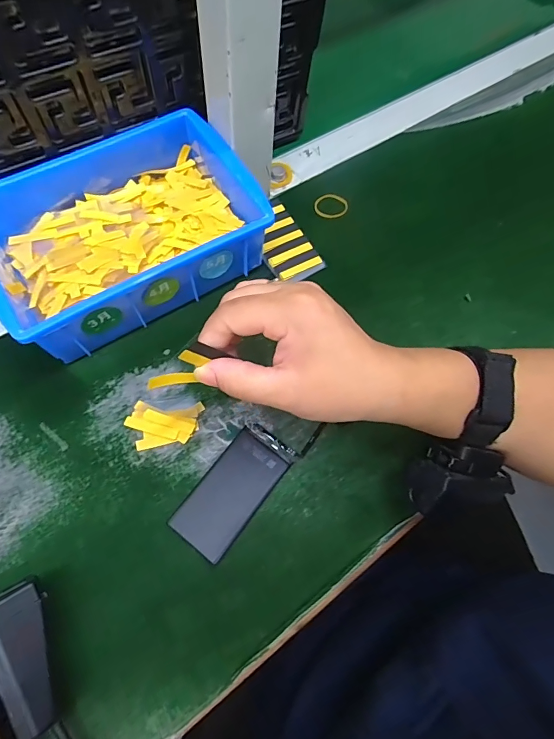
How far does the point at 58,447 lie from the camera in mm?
282

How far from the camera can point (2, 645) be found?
0.644 ft

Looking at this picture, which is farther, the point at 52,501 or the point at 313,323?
the point at 52,501

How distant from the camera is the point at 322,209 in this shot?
384mm

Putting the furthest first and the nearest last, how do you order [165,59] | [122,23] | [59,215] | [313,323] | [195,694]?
[59,215] → [165,59] → [122,23] → [195,694] → [313,323]

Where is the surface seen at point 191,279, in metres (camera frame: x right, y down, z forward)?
(-0.066, -0.069, 0.302)

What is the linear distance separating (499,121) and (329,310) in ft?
1.336

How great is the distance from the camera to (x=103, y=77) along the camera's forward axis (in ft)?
0.900

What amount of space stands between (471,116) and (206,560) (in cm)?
52.4

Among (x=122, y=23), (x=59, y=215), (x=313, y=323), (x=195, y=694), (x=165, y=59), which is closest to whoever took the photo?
(x=313, y=323)

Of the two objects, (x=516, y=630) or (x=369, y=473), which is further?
(x=369, y=473)

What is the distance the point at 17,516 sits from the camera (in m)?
0.263

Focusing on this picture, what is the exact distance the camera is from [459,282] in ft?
1.188

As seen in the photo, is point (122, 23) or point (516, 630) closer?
point (516, 630)

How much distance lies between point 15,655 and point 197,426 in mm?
155

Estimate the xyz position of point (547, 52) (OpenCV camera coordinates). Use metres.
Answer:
(0.341, -0.399, 0.498)

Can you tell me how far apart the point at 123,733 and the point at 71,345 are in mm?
238

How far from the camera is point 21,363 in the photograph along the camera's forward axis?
30.5 centimetres

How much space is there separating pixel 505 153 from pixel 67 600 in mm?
566

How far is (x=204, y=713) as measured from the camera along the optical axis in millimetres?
228

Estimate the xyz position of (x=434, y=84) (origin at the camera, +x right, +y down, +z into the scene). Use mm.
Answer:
(196, -355, 492)

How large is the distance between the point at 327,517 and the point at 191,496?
95mm

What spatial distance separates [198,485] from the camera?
0.275 metres
